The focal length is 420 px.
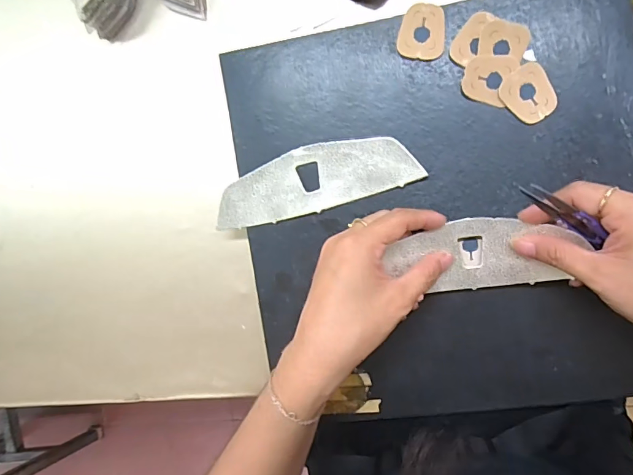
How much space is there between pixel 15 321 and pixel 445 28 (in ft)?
1.537

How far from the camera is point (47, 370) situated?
421 millimetres

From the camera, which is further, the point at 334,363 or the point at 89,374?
the point at 89,374

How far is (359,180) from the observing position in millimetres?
320

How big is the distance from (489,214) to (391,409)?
0.563 feet

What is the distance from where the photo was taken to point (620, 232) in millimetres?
226

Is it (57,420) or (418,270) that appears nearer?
(418,270)

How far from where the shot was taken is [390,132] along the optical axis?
0.312 meters

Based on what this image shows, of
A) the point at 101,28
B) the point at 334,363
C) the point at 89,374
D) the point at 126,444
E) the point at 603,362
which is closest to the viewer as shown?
the point at 334,363

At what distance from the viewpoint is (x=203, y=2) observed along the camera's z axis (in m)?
0.357

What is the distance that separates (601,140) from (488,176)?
0.264 feet

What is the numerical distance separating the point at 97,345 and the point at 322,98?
1.005 feet

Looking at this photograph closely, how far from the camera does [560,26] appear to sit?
0.922 feet

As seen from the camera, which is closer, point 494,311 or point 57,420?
point 494,311

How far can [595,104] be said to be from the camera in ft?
0.916

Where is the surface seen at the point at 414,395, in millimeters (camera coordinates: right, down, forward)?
(78, 125, 325)

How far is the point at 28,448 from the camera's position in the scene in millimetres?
1261

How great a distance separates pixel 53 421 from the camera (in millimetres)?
1292

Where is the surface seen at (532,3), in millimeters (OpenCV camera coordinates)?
(152, -165, 283)

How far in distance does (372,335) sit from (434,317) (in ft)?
0.256

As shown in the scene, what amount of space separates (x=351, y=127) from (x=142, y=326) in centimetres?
25.8

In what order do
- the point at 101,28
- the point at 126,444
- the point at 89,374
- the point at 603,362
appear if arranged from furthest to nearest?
the point at 126,444 → the point at 89,374 → the point at 101,28 → the point at 603,362

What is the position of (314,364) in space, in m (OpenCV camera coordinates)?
(-0.001, 0.078, 0.258)
